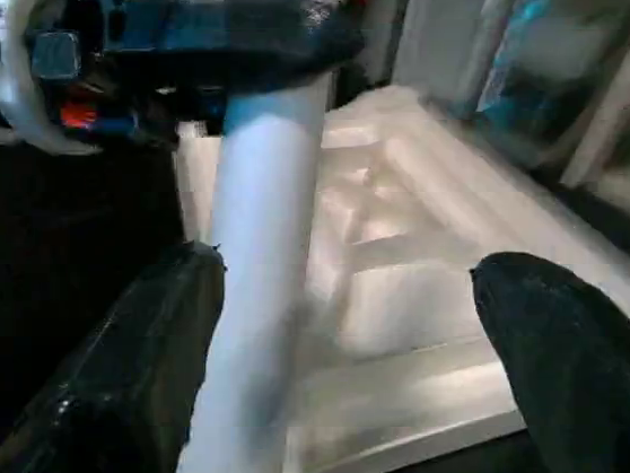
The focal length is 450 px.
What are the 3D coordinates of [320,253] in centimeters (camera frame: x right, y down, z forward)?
(0.3, 1.4, 36.7)

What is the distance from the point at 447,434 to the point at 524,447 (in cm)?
5.2

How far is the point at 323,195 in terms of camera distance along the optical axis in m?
0.451

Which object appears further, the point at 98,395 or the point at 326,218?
the point at 326,218

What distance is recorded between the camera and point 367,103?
0.653 m

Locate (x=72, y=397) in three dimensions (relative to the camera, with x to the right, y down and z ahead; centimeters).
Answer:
(-2.9, 1.9, 5.4)

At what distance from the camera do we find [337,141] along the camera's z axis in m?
0.550

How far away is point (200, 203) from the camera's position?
399 mm

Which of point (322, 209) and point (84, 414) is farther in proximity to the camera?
point (322, 209)

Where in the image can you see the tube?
(257, 297)

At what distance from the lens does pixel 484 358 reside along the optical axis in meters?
0.308

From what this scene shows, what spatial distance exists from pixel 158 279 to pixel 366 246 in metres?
0.313

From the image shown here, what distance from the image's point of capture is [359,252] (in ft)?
1.222

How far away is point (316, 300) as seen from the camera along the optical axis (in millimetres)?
325

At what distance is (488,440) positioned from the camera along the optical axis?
10.80 inches
